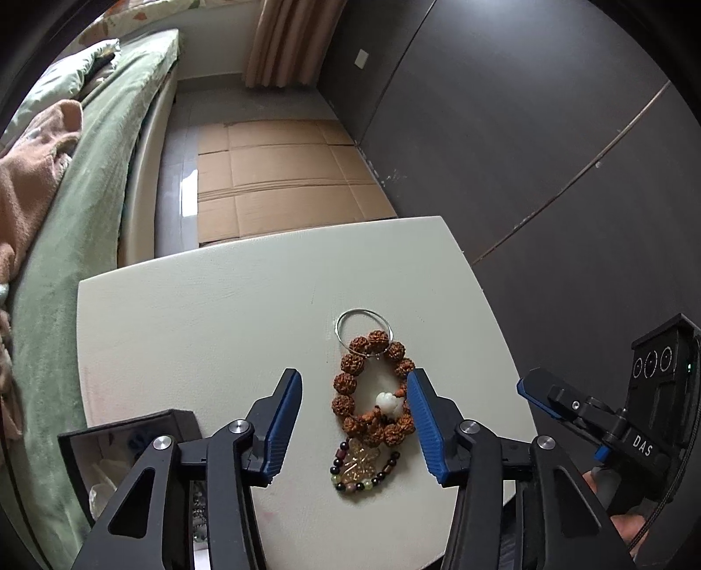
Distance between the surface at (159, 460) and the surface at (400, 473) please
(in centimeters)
Looks like 20.0 centimetres.
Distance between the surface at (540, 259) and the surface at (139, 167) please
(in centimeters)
Looks like 94.6 centimetres.
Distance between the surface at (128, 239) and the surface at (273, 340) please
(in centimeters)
Looks like 39.2 centimetres.
